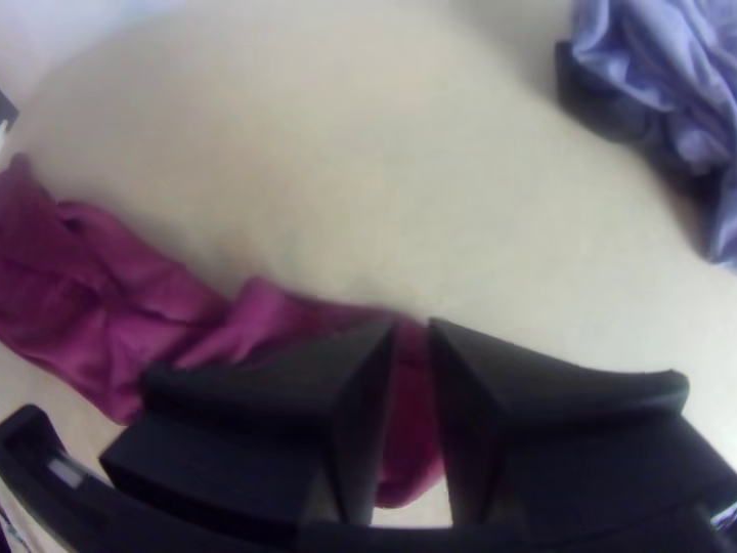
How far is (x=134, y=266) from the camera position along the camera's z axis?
17.5 centimetres

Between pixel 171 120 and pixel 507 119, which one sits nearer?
pixel 507 119

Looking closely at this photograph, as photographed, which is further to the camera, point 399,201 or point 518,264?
point 399,201

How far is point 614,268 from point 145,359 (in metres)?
0.254

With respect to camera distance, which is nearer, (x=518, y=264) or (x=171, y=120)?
(x=518, y=264)

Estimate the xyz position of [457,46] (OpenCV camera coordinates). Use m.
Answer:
(0.064, -0.176, 0.222)

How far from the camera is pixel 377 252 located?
0.588 feet

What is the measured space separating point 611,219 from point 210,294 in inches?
8.78

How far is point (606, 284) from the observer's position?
0.153 metres

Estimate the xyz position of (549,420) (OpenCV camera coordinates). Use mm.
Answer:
(21, 19, 37)

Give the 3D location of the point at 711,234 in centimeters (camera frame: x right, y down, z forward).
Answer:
(20.1, -1.8, 13.2)

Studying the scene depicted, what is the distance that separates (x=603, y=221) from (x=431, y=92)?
0.454ft

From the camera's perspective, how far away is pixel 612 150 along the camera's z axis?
0.574 feet

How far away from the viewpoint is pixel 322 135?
209 millimetres

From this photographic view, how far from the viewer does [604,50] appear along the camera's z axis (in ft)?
0.466

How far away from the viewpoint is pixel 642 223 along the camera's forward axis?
158mm

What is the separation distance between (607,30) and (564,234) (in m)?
0.130

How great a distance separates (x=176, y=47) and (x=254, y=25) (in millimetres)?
106

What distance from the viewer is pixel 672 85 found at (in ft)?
0.403

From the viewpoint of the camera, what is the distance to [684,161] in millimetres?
141

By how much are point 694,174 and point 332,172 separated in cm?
23.2
